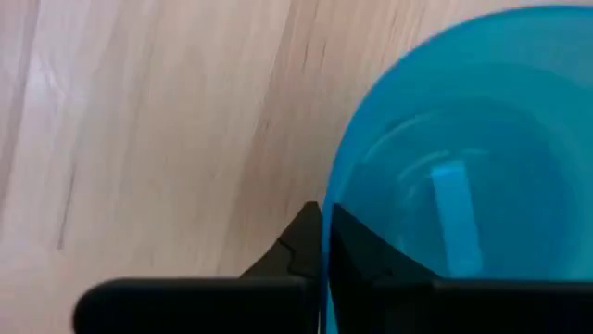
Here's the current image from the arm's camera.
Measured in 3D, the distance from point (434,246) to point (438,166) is 0.030 metres.
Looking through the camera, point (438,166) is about 0.110 metres away.
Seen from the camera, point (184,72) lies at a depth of 0.110 metres.
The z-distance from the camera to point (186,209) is 0.117 metres.
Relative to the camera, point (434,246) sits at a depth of 0.113 metres.
